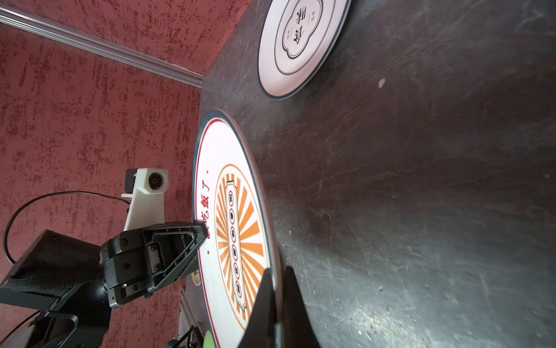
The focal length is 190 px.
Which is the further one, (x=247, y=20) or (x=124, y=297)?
(x=247, y=20)

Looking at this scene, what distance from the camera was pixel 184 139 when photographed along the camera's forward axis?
73.9 cm

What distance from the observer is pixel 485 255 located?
0.369ft

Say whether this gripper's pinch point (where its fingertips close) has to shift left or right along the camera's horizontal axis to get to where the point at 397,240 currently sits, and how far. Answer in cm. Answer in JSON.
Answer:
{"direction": "right", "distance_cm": 9.6}

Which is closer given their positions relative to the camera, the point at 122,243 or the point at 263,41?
the point at 122,243

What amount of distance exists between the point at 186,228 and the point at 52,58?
71.9cm

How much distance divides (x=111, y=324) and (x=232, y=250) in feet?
2.434

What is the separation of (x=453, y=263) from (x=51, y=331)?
0.412 m

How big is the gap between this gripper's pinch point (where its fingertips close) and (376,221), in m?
0.112

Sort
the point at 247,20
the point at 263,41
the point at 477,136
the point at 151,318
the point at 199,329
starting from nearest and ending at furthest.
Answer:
the point at 477,136 < the point at 263,41 < the point at 247,20 < the point at 199,329 < the point at 151,318

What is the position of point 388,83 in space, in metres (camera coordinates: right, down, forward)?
(0.097, -0.068, 0.166)

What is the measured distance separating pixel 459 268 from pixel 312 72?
20.1cm

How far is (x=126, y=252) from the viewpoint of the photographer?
21.1cm

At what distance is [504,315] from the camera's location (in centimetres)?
10.5

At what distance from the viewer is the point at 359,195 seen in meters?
0.179

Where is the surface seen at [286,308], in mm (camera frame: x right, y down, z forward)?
(4, 48, 72)

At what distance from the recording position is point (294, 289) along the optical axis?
0.247 ft

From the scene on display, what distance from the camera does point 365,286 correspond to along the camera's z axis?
0.168 m

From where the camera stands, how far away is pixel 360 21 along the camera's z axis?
194 mm

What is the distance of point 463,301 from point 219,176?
18.8cm

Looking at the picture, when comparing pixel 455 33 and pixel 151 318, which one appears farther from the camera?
pixel 151 318

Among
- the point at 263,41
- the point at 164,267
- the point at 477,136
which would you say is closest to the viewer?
the point at 477,136

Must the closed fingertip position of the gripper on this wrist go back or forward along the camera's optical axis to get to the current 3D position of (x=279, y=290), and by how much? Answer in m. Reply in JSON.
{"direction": "back", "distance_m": 0.018}

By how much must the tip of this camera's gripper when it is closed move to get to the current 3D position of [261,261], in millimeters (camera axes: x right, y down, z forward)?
(-7, 1, 23)

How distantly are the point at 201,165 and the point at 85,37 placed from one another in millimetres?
710

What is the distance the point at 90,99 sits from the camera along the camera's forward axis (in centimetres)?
59.3

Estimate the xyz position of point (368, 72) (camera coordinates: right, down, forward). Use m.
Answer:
(0.088, -0.084, 0.182)
